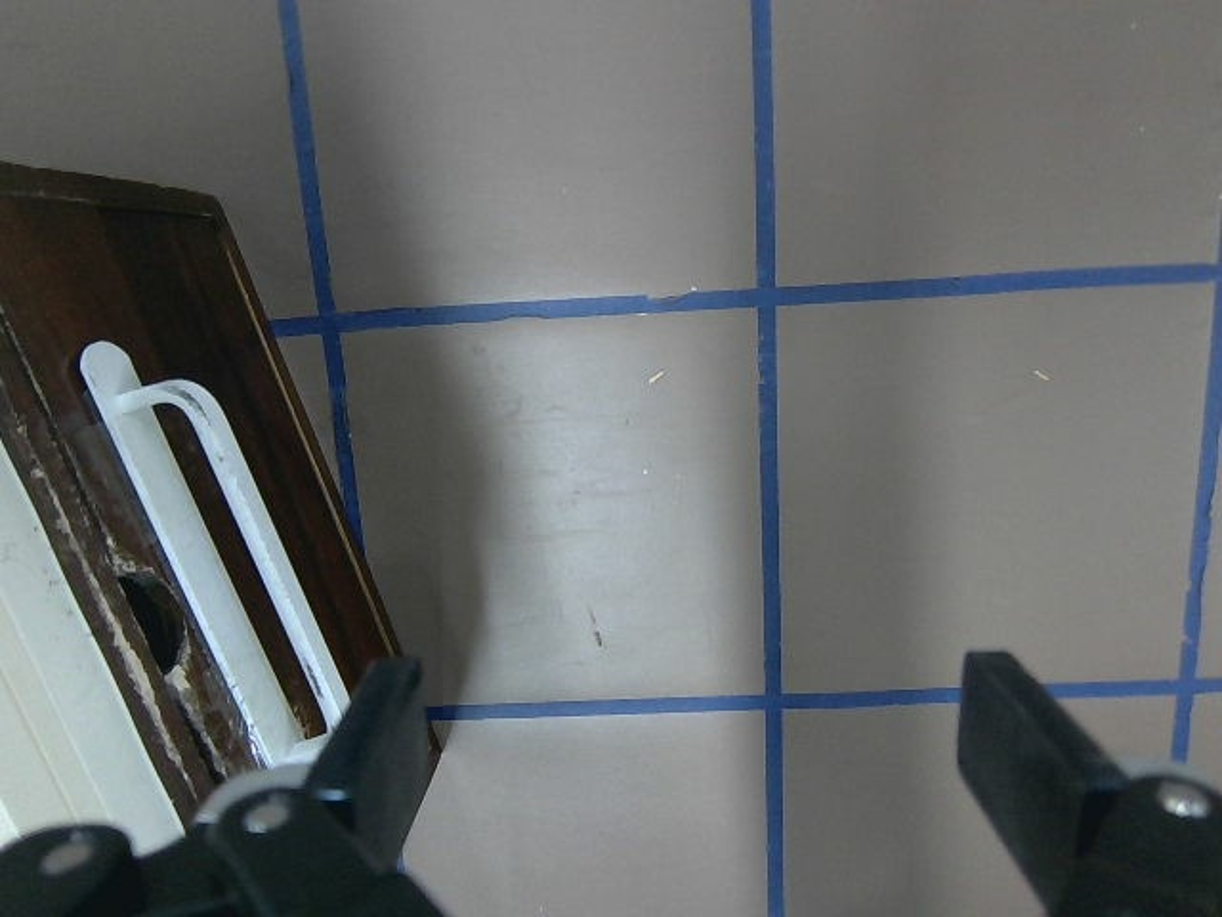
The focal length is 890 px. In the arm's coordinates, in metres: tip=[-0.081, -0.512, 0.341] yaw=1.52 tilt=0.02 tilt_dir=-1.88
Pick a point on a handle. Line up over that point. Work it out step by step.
Handle: at (125, 400)
Spot straight below the gripper: (676, 404)
Gap right in the picture ≈ -0.204 m
Gap up in the picture ≈ 0.029 m
Picture right, in the arm's axes = (cos(yaw), sin(yaw)) = (cos(1.52), sin(1.52)) = (0.051, 0.999)
Picture up, in the arm's axes = (-sin(yaw), cos(yaw)) = (-0.999, 0.051)
Move = gap right × picture right + gap up × picture up = -0.204 × (0.051, 0.999) + 0.029 × (-0.999, 0.051) = (-0.039, -0.202) m
New position = tip + move = (-0.081, -0.512) + (-0.039, -0.202) = (-0.120, -0.714) m
Distance to move = √((-0.039)² + (-0.202)²) = 0.206 m
Lined up already (within 0.02 m)? 0.206 ≥ 0.02, so no
